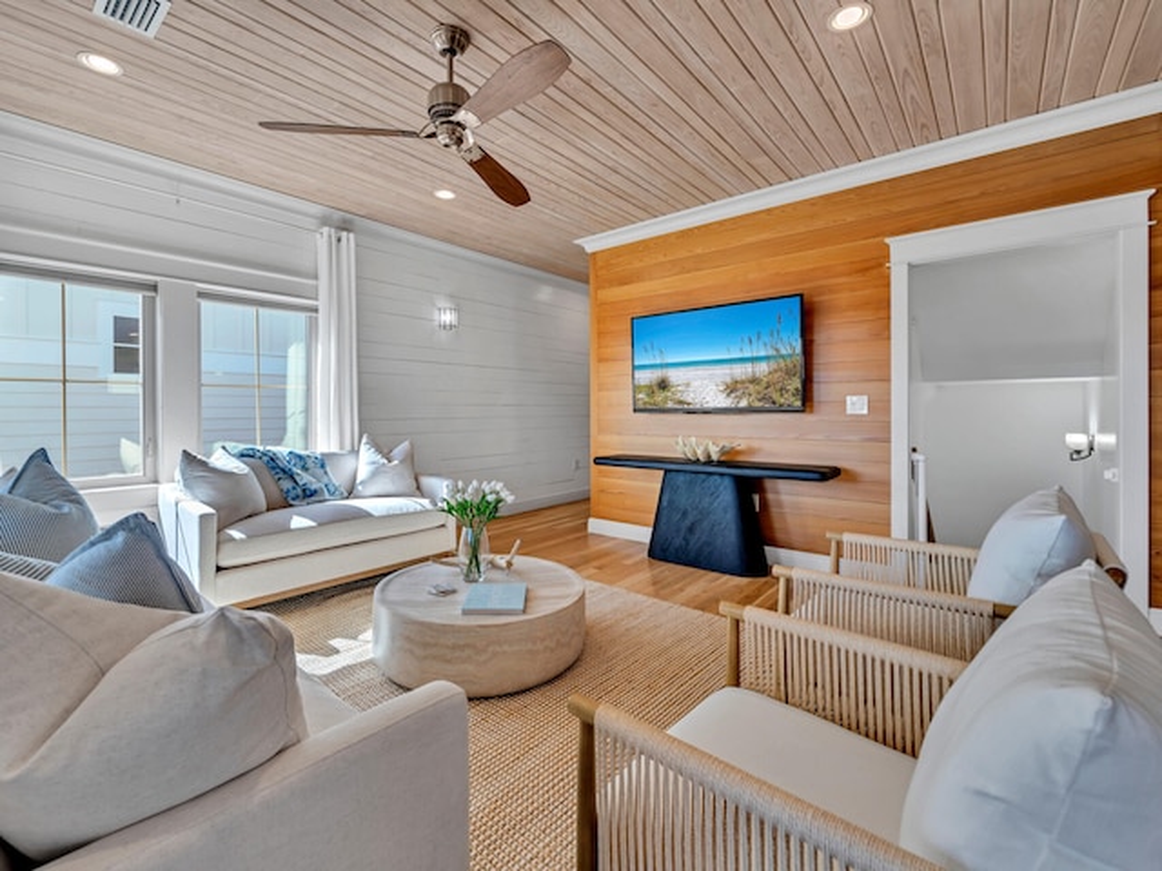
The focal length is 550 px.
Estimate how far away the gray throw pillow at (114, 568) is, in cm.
97.4
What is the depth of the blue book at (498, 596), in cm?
225.0
